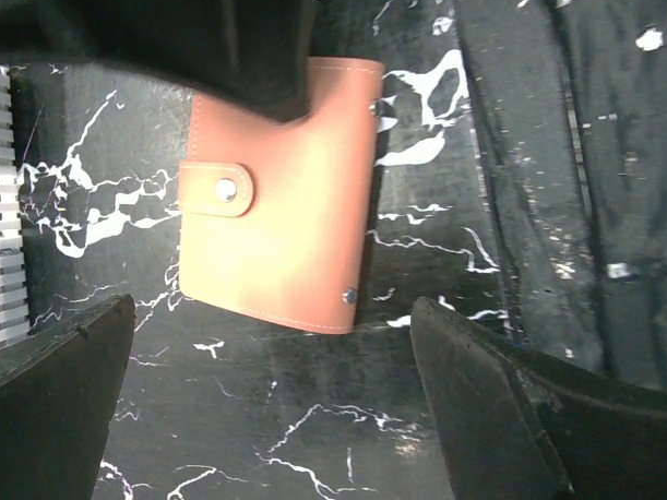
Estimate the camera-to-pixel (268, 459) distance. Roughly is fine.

Maybe 221mm.

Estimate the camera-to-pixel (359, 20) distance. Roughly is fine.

Maybe 190mm.

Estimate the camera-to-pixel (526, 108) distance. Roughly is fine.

Maybe 184mm.

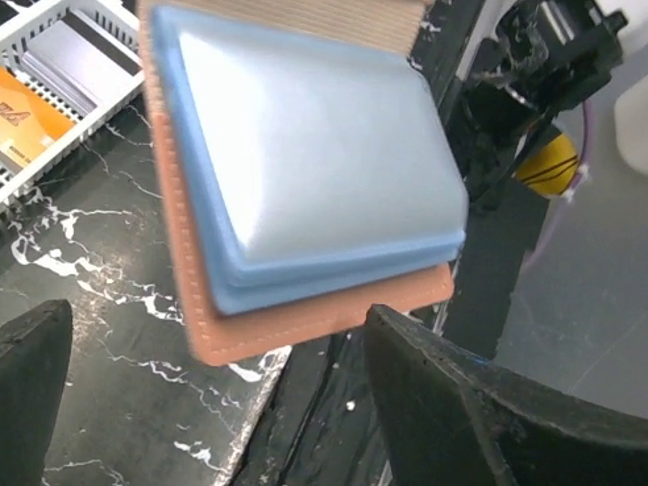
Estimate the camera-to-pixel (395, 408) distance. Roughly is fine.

Maybe 125mm.

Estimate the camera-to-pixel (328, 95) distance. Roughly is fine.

Maybe 150mm.

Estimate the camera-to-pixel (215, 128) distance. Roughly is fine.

Maybe 123mm.

